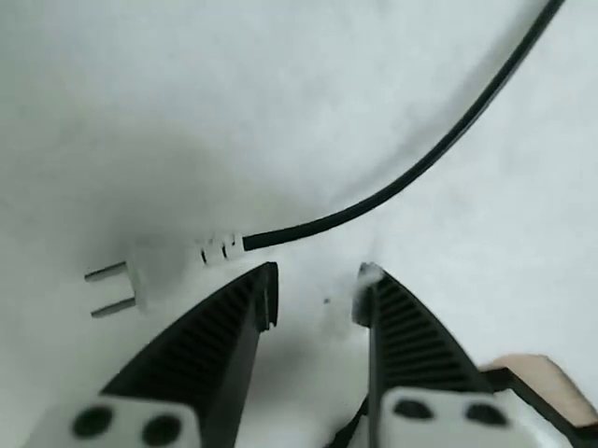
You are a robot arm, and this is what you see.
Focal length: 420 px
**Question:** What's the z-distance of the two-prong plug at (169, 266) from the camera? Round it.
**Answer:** 15 cm

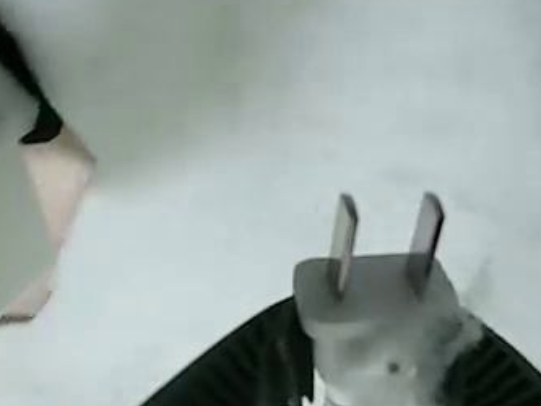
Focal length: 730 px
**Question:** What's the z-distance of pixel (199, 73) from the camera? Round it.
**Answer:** 20 cm

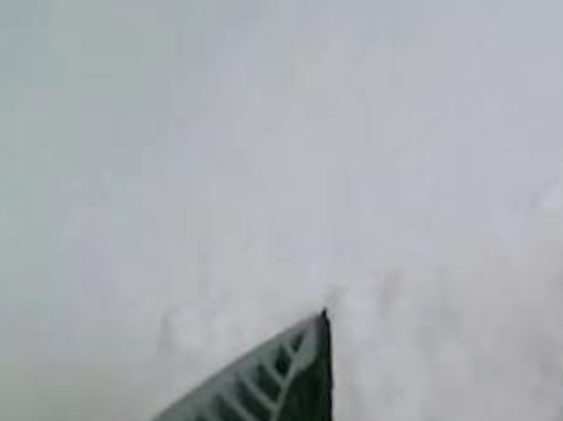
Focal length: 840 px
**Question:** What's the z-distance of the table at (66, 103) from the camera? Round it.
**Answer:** 34 cm

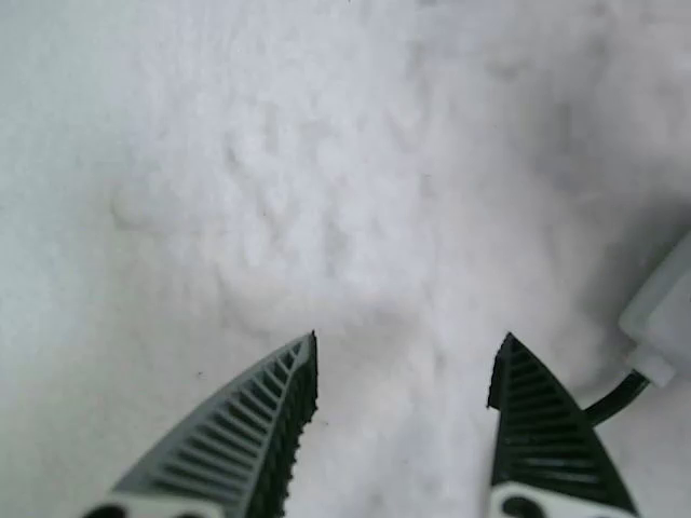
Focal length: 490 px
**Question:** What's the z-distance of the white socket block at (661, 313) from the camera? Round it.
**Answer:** 13 cm

